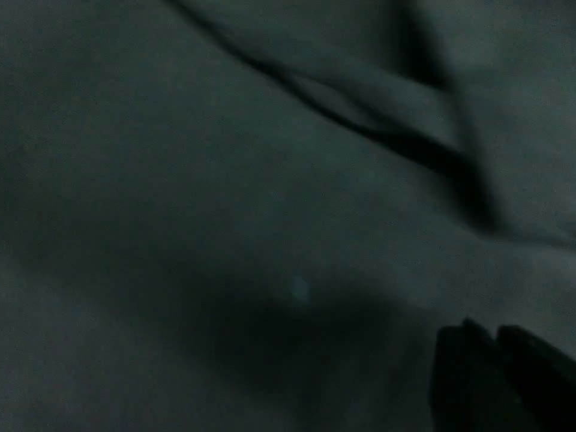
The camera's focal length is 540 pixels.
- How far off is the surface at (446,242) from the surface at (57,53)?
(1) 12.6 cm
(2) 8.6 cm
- 1
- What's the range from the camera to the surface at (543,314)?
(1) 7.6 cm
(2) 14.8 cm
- 2
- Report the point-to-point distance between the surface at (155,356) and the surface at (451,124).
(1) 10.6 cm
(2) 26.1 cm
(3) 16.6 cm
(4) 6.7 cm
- 1
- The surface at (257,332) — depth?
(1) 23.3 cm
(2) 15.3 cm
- 2
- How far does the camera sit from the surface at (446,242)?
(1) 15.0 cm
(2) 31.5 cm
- 1
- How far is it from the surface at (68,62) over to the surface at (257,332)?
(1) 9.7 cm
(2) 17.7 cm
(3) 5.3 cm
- 1
